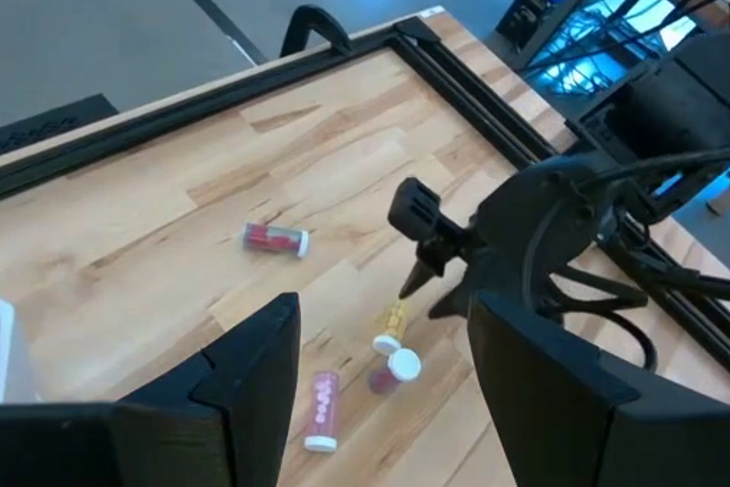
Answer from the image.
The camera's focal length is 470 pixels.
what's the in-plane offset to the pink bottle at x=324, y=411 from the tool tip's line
Left by 0.026 metres; down by 0.228 metres
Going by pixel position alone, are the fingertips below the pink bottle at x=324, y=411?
No
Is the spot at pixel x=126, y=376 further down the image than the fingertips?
Yes
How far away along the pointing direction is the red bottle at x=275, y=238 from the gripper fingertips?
Approximately 0.341 metres
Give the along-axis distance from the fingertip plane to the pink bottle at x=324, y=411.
Approximately 0.230 metres
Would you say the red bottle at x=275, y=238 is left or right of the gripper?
Left
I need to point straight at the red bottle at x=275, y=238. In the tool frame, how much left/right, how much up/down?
Left by 0.077 metres; down by 0.110 metres
